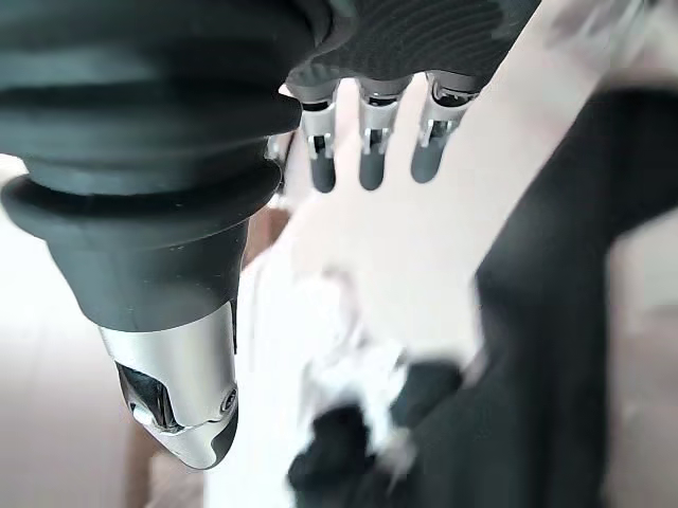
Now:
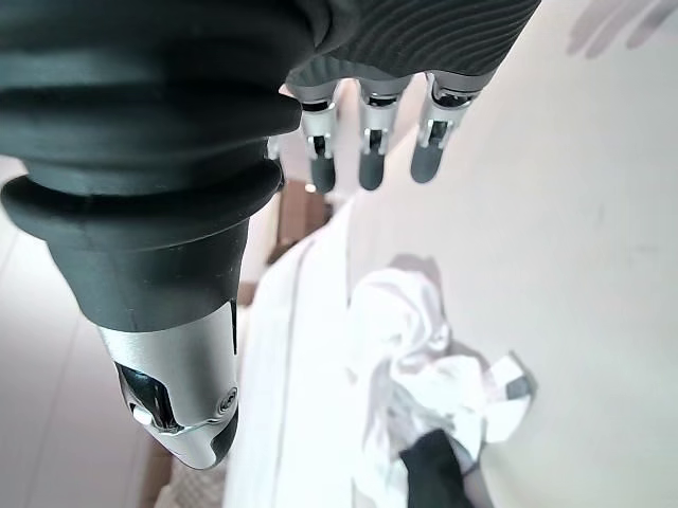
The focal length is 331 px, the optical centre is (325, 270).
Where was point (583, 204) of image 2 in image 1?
[449, 222]
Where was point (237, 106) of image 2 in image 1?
on the gripper
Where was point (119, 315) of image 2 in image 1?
on the gripper
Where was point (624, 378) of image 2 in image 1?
[474, 362]
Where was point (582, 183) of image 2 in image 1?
[448, 205]
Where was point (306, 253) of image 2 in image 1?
[260, 268]
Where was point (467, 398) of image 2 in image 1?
[372, 390]
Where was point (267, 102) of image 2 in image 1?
on the gripper
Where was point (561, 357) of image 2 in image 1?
[434, 348]
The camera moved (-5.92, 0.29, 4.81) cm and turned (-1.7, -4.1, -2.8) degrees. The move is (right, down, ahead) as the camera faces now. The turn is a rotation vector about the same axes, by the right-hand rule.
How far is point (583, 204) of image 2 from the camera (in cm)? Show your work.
In image 1: (449, 222)
Lens distortion: small
Corrected for the turn = (449, 222) rotated by (1.7, 4.1, 2.8) degrees = (480, 217)
Parallax in x = 480 − 583 = -103 px
Pixels from centre = 480 − 325 = 155 px
Depth = (focal length × move right − pixels from centre × move ahead) / parallax = (331 × (-5.92) − 155 × 4.81) / (-103) = (-1959.52 − 745.55) / (-103) = -2705.07 / (-103) = 26.3 cm
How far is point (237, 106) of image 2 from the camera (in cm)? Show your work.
In image 1: it moves with the camera, so can't triangulate
Depth by eye ≈ 5.1 cm
